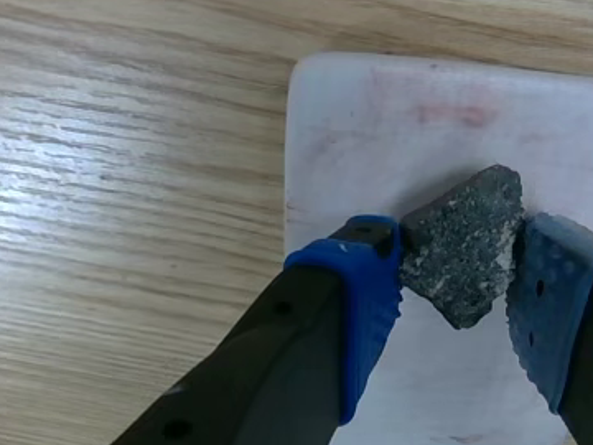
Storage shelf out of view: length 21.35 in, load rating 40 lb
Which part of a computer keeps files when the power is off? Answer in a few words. the storage drive
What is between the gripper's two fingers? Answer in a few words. a dark grey, speckled rock
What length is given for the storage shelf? 21.35 in
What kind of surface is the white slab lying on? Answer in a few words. a light wood-grain surface
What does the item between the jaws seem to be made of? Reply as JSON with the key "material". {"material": "stone"}
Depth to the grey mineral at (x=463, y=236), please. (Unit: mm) 126
